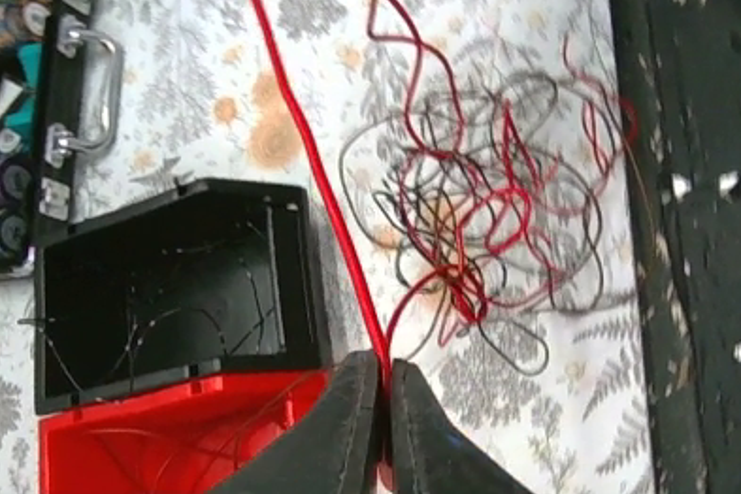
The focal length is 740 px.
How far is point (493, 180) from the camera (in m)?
0.46
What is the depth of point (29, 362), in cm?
57.8
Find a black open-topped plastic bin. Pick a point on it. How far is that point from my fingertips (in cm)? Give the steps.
Where the fingertips would meet: pixel (385, 375), depth ≈ 14.9 cm
Black open-topped plastic bin: pixel (191, 283), depth ≈ 52.3 cm
Forward = object depth - fingertip depth = 52.3 - 14.9 = 37.4 cm
Right of the fingertips ≈ -14.1 cm
Down from the fingertips ≈ -1.9 cm
Distance = √(forward² + right² + down²) = √(37.4² + (-14.1)² + (-1.9)²) = 40.0 cm
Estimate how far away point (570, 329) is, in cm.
42.0
